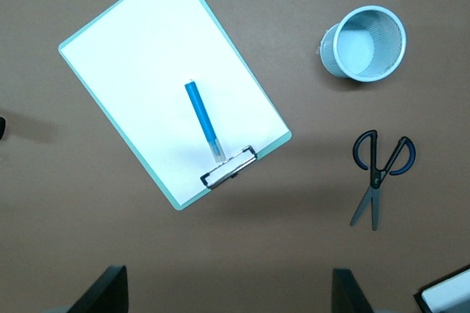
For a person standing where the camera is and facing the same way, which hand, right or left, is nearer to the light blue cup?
right
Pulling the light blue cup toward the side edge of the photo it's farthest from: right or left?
left
